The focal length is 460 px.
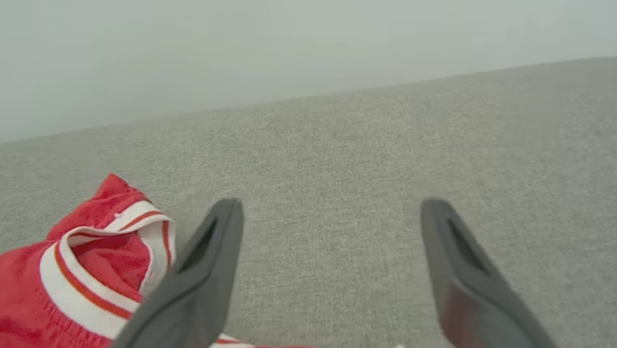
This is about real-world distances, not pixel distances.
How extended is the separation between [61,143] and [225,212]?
0.409 m

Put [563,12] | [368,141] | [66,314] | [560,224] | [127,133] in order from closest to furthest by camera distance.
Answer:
[66,314]
[560,224]
[368,141]
[127,133]
[563,12]

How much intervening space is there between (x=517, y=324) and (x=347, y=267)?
17.2cm

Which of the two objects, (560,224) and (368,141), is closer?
(560,224)

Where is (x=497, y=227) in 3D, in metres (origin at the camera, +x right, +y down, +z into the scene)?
(0.105, 0.030, 0.247)

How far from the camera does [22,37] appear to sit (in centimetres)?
57.4

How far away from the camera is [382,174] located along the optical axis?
302 mm

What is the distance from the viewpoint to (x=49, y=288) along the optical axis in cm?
20.2

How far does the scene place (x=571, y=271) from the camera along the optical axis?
0.217 m

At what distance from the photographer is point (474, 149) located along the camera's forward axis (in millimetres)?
309

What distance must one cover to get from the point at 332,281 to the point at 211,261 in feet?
0.513

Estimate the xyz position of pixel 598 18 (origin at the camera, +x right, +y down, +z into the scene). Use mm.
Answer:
(356, -190, 538)

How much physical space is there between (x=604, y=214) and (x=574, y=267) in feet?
0.155

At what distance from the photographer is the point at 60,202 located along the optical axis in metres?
0.343

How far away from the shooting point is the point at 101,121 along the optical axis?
63.6cm

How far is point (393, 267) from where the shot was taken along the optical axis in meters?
0.236

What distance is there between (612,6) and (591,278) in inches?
18.39

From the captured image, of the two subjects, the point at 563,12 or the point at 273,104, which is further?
the point at 563,12

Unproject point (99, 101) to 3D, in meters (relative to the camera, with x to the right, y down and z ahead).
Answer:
(-0.281, -0.097, 0.619)

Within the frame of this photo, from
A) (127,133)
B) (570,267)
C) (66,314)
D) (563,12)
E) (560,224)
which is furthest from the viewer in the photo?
(563,12)

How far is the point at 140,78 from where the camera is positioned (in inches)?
23.52

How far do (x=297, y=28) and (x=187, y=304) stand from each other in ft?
1.690

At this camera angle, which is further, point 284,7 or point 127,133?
point 284,7
